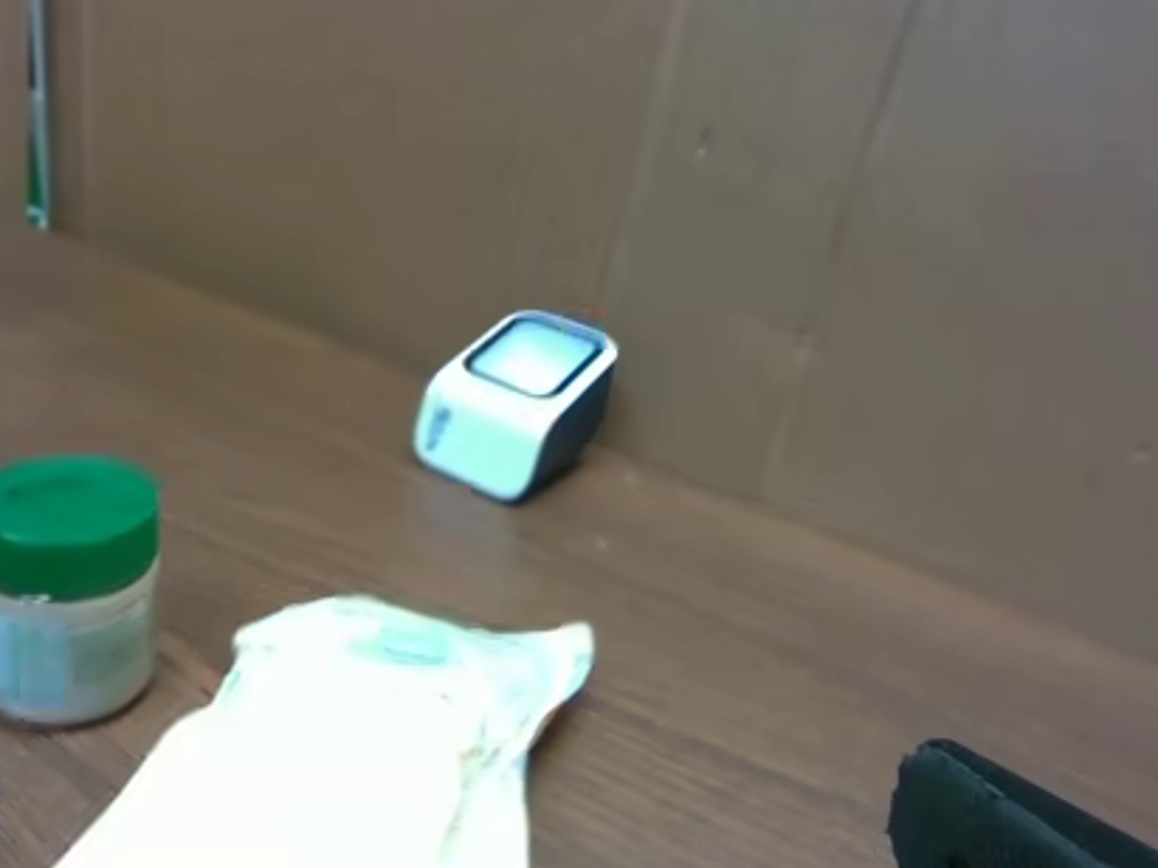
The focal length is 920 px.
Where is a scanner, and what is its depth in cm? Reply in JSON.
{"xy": [522, 404], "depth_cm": 56.7}
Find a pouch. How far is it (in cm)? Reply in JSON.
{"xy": [331, 787], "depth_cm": 30.6}
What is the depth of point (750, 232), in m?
0.594
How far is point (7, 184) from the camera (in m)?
1.072
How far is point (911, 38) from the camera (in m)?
0.517
